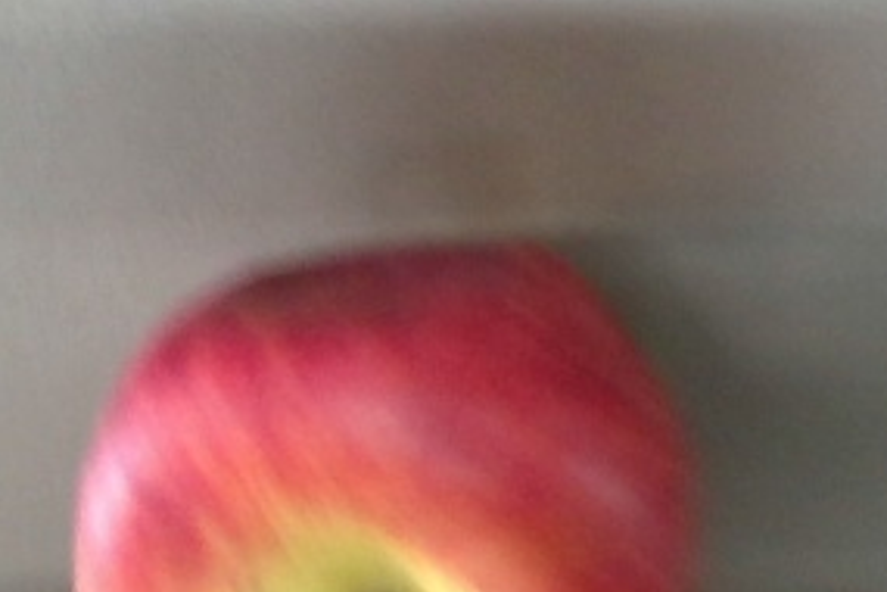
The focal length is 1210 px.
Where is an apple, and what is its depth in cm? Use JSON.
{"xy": [384, 556], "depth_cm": 11.5}
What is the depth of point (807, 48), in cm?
15.6
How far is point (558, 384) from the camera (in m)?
0.117
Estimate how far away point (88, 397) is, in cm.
17.7
